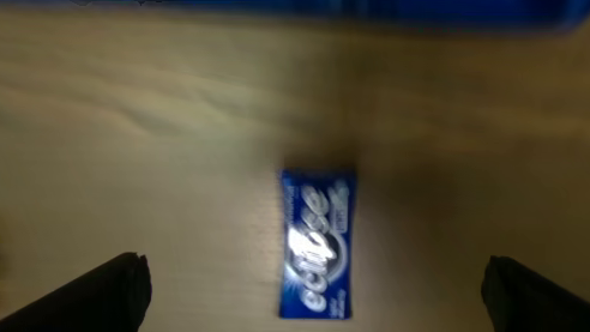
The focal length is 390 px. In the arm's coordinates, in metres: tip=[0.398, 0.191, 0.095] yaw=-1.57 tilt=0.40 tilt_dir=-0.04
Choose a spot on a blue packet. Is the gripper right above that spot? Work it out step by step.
Blue packet: pixel (318, 193)
Spot straight below the gripper: (320, 187)
Error right in the image: about -0.001 m
Error up in the image: about -0.002 m
Image right, in the arm's axes = (cos(yaw), sin(yaw)) = (cos(-1.57), sin(-1.57)) = (0.001, -1.000)
Image up, in the arm's axes = (-sin(yaw), cos(yaw)) = (1.000, 0.001)
Move = error right * image right + error up * image up = -0.001 * (0.001, -1.000) + (-0.002) * (1.000, 0.001) = (-0.002, 0.001) m
Target = tip + move = (0.398, 0.191) + (-0.002, 0.001) = (0.396, 0.192) m
Distance to move = sqrt((-0.002)^2 + 0.001^2) = 0.002 m
Lined up (within 0.02 m)? 0.002 < 0.02, so yes
